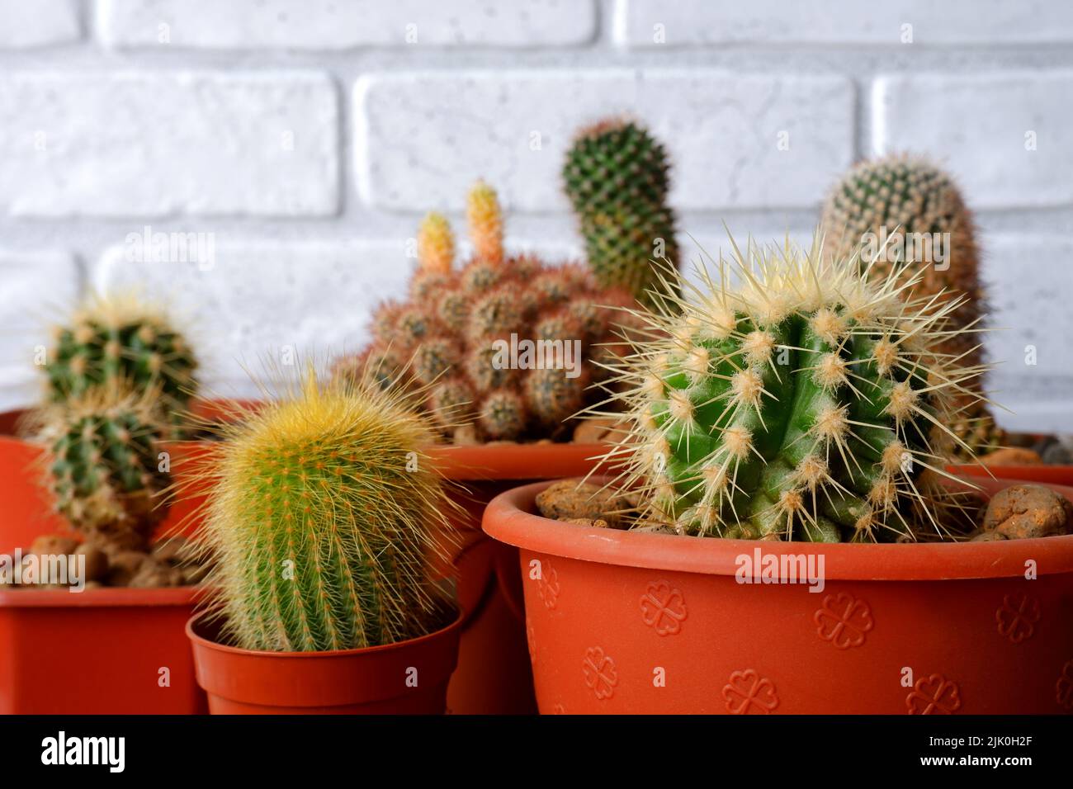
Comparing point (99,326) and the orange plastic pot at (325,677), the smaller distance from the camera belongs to the orange plastic pot at (325,677).
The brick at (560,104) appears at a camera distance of 68 cm.
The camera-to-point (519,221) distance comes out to 70 cm.
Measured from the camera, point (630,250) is 57 cm away.
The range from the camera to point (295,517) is 40 cm.
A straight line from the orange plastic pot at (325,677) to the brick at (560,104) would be 34 cm long.
